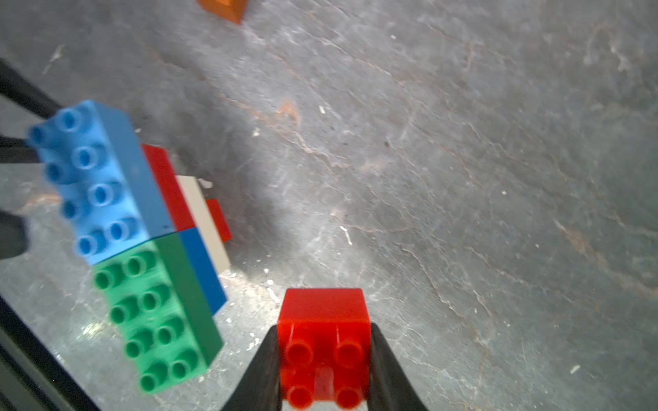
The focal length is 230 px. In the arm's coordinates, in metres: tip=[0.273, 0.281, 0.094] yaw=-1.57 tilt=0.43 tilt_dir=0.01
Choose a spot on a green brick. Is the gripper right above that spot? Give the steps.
Green brick: pixel (147, 281)
Where the gripper would land: (324, 336)
Offset right in the picture ≈ -0.081 m
Offset up in the picture ≈ 0.016 m
Picture right, in the arm's axes = (cos(yaw), sin(yaw)) = (cos(-1.57), sin(-1.57)) = (0.001, -1.000)
Picture up, in the arm's axes = (-sin(yaw), cos(yaw)) = (1.000, 0.001)
Move = offset right × picture right + offset up × picture up = -0.081 × (0.001, -1.000) + 0.016 × (1.000, 0.001) = (0.016, 0.081) m
Target = tip + move = (0.273, 0.281) + (0.016, 0.081) = (0.289, 0.362) m
Distance to move = √(0.016² + 0.081²) = 0.083 m
Lined up (within 0.02 m)? 0.083 ≥ 0.02, so no
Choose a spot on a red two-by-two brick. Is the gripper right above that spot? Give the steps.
Red two-by-two brick: pixel (323, 326)
Where the gripper would land: (324, 336)
Offset right in the picture ≈ 0.000 m
Offset up in the picture ≈ 0.013 m
Picture right, in the arm's axes = (cos(yaw), sin(yaw)) = (cos(-1.57), sin(-1.57)) = (0.001, -1.000)
Picture up, in the arm's axes = (-sin(yaw), cos(yaw)) = (1.000, 0.001)
Move = offset right × picture right + offset up × picture up = 0.000 × (0.001, -1.000) + 0.013 × (1.000, 0.001) = (0.013, 0.000) m
Target = tip + move = (0.273, 0.281) + (0.013, 0.000) = (0.286, 0.281) m
Distance to move = √(0.013² + 0.000²) = 0.013 m
Lined up (within 0.02 m)? 0.013 < 0.02, so yes
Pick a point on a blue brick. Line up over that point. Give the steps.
Blue brick: pixel (85, 143)
Where the gripper would land: (324, 336)
Offset right in the picture ≈ -0.107 m
Offset up in the picture ≈ 0.074 m
Picture right, in the arm's axes = (cos(yaw), sin(yaw)) = (cos(-1.57), sin(-1.57)) = (0.001, -1.000)
Picture up, in the arm's axes = (-sin(yaw), cos(yaw)) = (1.000, 0.001)
Move = offset right × picture right + offset up × picture up = -0.107 × (0.001, -1.000) + 0.074 × (1.000, 0.001) = (0.074, 0.107) m
Target = tip + move = (0.273, 0.281) + (0.074, 0.107) = (0.347, 0.388) m
Distance to move = √(0.074² + 0.107²) = 0.130 m
Lined up already (within 0.02 m)? 0.130 ≥ 0.02, so no
